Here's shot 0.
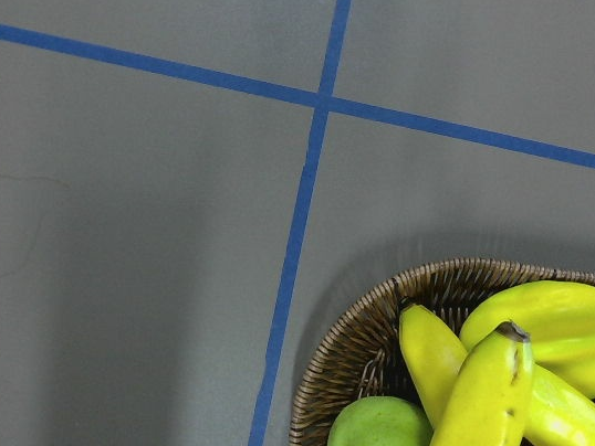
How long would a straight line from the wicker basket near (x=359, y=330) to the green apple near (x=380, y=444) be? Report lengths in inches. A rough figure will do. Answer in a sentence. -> I get 3 inches.
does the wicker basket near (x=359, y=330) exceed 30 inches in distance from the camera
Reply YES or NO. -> NO
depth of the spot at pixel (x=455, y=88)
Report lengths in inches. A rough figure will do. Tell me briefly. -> Maybe 14 inches.
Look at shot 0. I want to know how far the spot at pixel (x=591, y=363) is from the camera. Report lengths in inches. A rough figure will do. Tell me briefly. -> Around 11 inches.
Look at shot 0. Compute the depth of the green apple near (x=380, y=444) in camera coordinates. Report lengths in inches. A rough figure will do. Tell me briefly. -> 11 inches, roughly.
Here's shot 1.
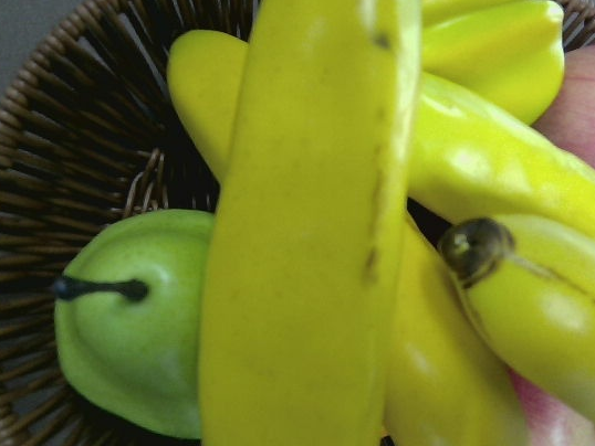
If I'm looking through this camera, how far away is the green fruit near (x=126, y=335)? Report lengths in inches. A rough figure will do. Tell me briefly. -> 5 inches or so.
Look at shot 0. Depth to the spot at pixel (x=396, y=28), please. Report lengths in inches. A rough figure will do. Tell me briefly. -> About 14 inches from the camera.
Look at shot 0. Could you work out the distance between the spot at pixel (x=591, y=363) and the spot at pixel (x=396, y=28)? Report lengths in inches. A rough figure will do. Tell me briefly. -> Roughly 10 inches.
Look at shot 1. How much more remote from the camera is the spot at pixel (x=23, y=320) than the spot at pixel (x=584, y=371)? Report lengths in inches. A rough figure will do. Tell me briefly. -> Just about 2 inches.
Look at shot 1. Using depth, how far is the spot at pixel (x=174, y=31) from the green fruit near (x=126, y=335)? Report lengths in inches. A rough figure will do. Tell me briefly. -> Close to 4 inches.
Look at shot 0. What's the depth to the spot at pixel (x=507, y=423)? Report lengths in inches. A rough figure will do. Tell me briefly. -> Maybe 9 inches.
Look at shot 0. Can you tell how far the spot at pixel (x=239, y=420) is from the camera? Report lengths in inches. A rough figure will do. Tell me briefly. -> Roughly 14 inches from the viewpoint.
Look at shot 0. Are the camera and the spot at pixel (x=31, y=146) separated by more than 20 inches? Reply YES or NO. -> NO
